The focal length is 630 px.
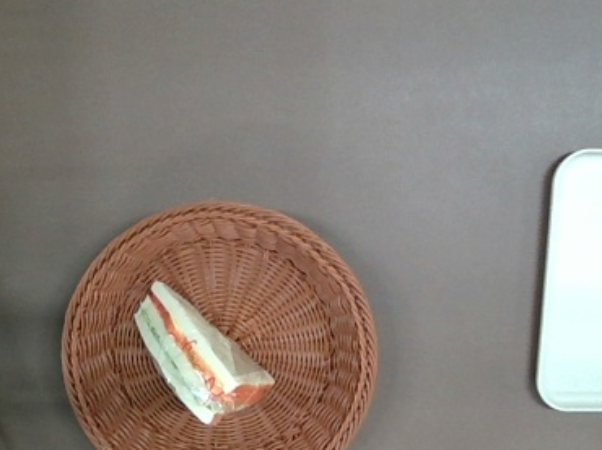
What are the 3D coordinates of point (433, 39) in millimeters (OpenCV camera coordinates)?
(125, -174, 622)

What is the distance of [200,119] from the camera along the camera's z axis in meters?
0.617

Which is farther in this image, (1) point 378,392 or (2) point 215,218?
(1) point 378,392

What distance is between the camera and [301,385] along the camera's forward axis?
2.059ft

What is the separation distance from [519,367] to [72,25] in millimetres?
555

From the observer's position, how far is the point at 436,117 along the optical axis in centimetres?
62.6

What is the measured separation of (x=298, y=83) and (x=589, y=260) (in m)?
0.338

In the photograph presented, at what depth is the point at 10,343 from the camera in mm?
622

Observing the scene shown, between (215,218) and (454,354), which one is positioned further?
(454,354)

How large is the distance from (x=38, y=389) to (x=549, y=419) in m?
0.532

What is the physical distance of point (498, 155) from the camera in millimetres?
630

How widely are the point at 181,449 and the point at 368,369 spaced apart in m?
0.208

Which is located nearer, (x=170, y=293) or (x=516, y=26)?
(x=170, y=293)

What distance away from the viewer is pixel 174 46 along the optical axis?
2.009 feet

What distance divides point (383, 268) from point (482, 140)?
0.515 feet

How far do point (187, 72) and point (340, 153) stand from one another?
0.165 meters

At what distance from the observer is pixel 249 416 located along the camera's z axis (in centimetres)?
62.7

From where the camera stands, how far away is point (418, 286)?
63.5 centimetres

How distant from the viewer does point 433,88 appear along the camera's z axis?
0.624 m

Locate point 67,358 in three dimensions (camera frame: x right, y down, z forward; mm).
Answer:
(-216, 124, 568)

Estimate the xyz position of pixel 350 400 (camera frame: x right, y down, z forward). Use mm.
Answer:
(48, 171, 602)
